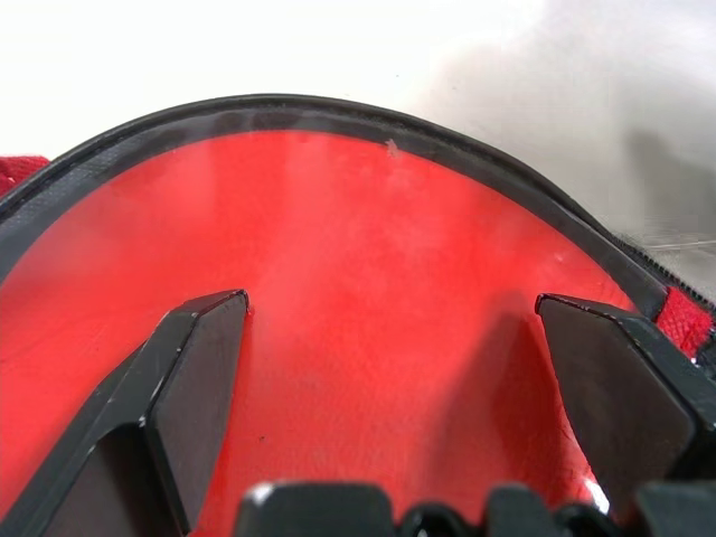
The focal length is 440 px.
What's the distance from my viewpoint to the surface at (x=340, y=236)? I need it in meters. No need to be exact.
0.12 meters.
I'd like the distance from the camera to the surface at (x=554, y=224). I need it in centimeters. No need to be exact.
13 centimeters.
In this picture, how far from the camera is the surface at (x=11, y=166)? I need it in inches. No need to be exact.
5 inches.
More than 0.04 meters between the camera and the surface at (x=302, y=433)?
Yes.
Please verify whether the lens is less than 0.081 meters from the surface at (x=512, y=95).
No.
